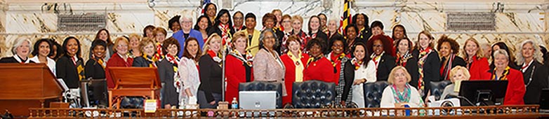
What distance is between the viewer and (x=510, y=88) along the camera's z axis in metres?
8.32

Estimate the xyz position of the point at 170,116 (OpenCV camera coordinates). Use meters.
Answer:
(-1.08, 0.59, 6.25)

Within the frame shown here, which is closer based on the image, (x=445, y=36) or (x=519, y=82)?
(x=519, y=82)

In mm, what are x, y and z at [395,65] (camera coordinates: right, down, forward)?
(1785, 88, 8914)

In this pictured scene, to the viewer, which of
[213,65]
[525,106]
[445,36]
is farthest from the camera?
[445,36]

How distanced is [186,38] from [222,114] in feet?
11.4

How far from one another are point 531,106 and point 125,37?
608 centimetres

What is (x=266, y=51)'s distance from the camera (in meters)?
8.39

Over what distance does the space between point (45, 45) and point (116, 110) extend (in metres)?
3.56

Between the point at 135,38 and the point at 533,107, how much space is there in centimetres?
580

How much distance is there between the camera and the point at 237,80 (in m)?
8.33

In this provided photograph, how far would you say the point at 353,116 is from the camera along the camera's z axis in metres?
6.20

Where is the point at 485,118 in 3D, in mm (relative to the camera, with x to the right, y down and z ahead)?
(2168, 610, 6215)

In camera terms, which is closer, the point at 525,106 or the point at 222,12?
the point at 525,106

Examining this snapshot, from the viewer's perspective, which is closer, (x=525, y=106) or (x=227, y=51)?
(x=525, y=106)

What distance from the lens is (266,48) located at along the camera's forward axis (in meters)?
8.49

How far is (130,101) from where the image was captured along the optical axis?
24.7 feet

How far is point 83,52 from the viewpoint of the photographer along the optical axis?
36.1 ft

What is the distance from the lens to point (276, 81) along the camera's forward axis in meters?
8.20

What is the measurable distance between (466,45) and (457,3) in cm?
213

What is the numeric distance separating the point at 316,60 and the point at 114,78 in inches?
118

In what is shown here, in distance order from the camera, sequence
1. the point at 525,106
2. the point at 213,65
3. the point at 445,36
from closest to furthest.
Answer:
the point at 525,106
the point at 213,65
the point at 445,36

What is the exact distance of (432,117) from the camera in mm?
6176
